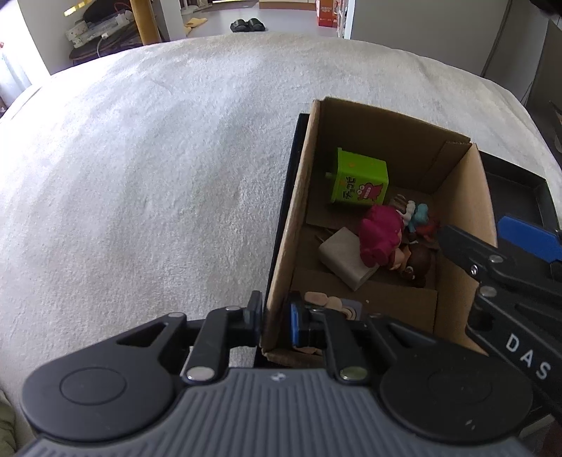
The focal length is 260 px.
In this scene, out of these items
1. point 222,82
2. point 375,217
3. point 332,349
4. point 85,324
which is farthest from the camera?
point 222,82

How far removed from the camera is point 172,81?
1.338ft

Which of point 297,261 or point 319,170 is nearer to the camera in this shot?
point 297,261

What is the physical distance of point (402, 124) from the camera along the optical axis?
7.50 inches

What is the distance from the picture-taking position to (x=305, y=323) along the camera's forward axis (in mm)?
102

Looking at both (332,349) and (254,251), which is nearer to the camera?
(332,349)

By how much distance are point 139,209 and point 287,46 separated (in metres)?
0.462

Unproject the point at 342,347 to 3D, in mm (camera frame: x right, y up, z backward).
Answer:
(20, -34, -73)

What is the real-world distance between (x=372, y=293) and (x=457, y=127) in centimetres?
34.9

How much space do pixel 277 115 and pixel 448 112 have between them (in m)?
0.314

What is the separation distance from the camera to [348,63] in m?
0.427

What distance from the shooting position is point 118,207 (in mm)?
270

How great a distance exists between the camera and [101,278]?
23.5 centimetres

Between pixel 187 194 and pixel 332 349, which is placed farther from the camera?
pixel 187 194

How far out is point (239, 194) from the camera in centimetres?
26.9

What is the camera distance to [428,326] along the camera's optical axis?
19.7 cm

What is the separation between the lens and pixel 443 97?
381 millimetres

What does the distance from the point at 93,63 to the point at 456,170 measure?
953mm

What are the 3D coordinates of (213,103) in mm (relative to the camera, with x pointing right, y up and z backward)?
(-96, 201, -354)

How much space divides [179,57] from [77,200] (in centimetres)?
40.2

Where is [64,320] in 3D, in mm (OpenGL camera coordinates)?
(-243, -97, -215)

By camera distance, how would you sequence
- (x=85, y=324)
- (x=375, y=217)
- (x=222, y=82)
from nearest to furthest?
(x=375, y=217) < (x=85, y=324) < (x=222, y=82)

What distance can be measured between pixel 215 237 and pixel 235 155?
0.351 feet
